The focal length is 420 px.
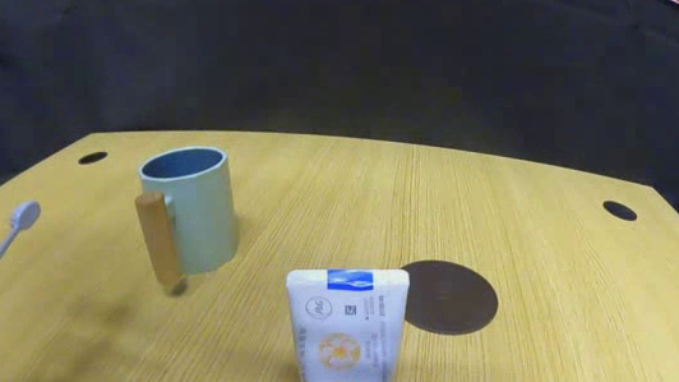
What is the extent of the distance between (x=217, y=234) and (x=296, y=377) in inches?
5.74

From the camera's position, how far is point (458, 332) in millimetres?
253

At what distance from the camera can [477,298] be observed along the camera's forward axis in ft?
0.94

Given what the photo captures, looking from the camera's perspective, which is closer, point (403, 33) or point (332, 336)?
point (332, 336)

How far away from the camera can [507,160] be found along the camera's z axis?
58.5 cm

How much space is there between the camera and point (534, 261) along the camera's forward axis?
0.34 metres

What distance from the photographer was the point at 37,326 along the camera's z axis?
0.783ft

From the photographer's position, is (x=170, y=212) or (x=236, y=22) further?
(x=236, y=22)

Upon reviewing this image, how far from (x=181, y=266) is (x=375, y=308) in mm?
229

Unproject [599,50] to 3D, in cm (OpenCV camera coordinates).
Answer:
(35.1, -24.6, 45.8)

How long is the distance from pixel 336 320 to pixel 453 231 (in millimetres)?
281

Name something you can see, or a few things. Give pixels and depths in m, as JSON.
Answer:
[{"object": "toothpaste", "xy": [345, 350], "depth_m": 0.122}]

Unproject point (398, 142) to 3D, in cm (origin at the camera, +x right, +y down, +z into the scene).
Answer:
(9.1, -8.8, 63.1)

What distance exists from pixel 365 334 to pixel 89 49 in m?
0.80

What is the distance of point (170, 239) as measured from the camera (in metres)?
0.27

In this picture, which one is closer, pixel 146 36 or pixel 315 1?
pixel 315 1

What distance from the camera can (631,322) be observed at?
25.8cm

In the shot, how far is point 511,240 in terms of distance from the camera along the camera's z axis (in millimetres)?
370
